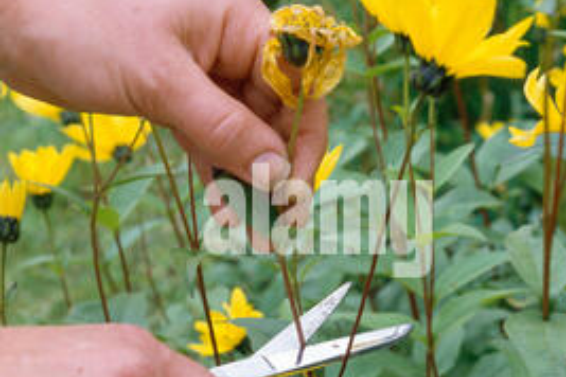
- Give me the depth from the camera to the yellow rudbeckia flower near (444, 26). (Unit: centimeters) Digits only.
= 59.9
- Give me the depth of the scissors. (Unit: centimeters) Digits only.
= 64.1
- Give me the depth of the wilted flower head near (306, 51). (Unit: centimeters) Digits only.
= 57.7
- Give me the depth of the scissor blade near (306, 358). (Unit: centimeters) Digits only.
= 64.3
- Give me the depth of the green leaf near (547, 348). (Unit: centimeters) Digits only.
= 65.2
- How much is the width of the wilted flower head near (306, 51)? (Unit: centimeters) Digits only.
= 4.1
